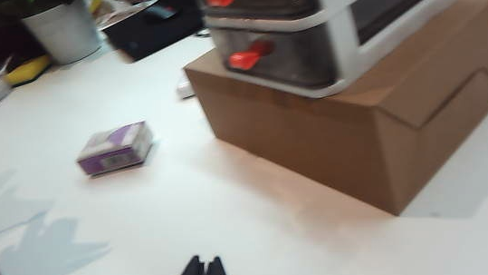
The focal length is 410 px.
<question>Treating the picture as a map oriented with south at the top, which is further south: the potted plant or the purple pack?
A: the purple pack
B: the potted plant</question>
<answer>B</answer>
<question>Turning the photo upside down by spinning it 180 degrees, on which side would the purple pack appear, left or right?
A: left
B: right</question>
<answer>B</answer>
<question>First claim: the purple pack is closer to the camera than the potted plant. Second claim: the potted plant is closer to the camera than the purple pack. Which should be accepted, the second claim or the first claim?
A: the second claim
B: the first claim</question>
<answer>B</answer>
